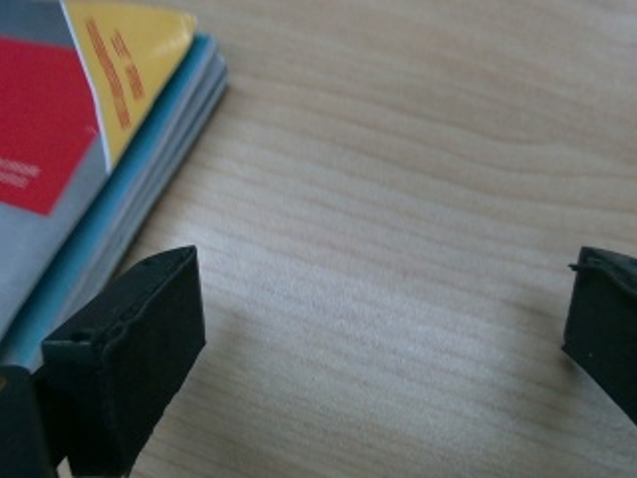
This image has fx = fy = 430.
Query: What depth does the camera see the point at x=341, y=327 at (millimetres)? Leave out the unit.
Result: 117
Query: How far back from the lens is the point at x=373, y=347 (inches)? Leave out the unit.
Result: 4.5
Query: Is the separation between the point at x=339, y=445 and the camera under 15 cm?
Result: Yes
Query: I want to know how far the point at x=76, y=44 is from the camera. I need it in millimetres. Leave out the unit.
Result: 134
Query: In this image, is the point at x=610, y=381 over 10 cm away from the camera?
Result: No
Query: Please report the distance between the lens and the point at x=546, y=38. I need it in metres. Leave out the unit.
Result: 0.149
